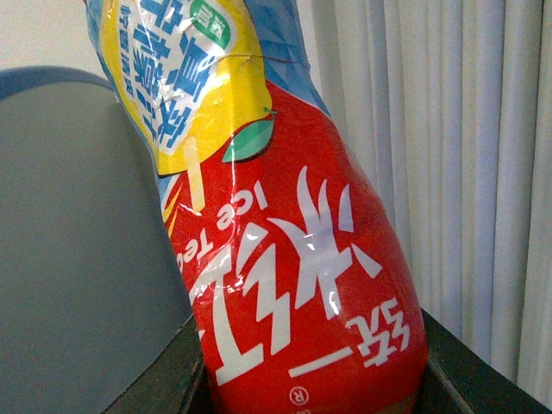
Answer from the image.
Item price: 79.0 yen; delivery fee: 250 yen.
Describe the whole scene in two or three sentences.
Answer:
A shiny, mostly red drink package with white lettering and a yellow and blue upper part fills the middle of the view, with dark gripper parts at the bottom edge. Behind it, a rounded grey shape stands on the left and a pale pleated curtain hangs on the right.
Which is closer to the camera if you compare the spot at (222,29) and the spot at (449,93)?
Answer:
the spot at (222,29)
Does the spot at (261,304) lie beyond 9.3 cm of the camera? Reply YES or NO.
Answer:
NO
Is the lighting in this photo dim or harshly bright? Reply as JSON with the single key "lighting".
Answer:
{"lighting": "dim"}
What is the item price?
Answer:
79.0 yen
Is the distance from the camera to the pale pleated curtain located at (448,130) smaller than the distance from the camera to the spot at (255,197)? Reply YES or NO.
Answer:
NO
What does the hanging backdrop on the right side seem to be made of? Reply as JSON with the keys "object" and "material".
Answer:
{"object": "curtain", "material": "fabric"}
